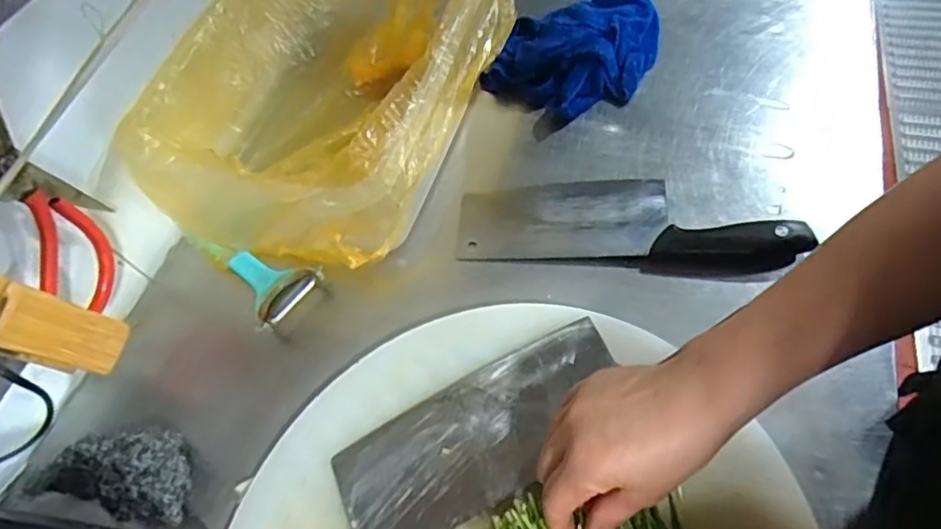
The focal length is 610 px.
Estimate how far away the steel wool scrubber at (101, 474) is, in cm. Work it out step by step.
Opposite edges: (29, 488), (187, 513)
Real size ≈ 10.9 cm
Size in the image = sqrt((187 - 29)^2 + (513 - 488)^2) = 160 px
Depth = focal length * real size / size in the image = 610 * 10.9 / 160 = 41.6 cm
